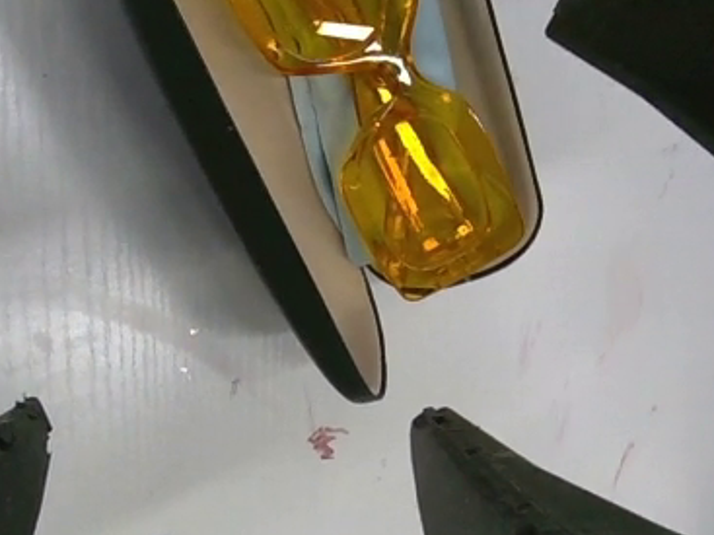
point <388, 187> depth (millimetres): 225
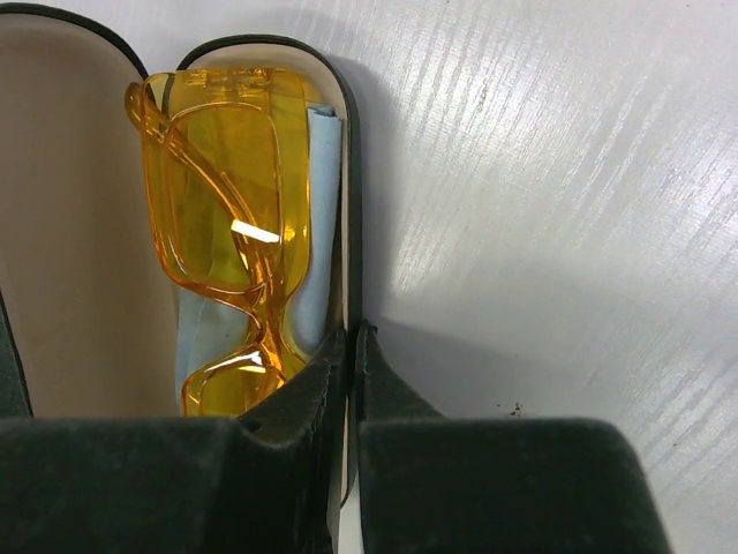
point <59, 167> depth (millimetres): 142
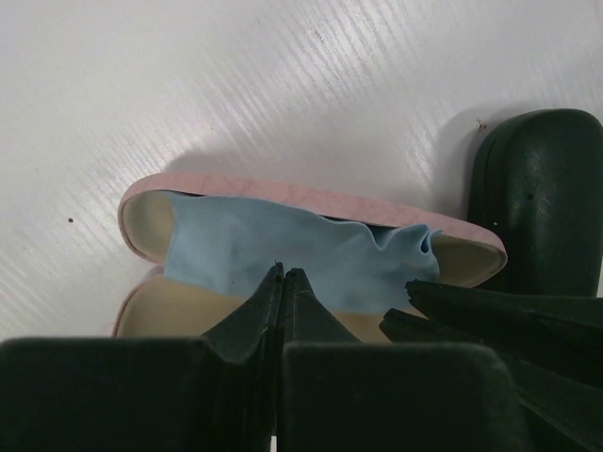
point <583, 226> depth (millimetres): 164
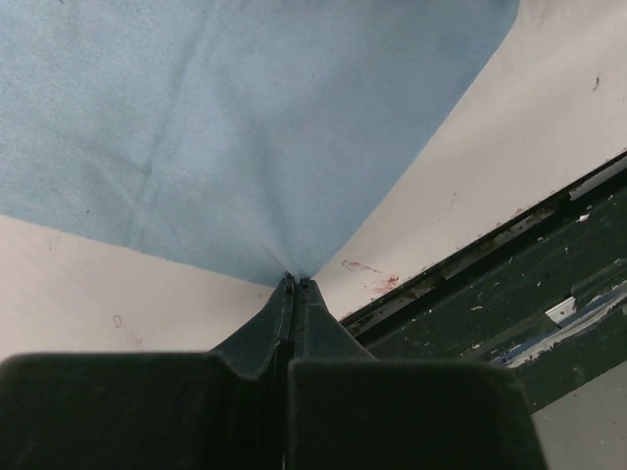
point <195, 70> depth (millimetres): 110
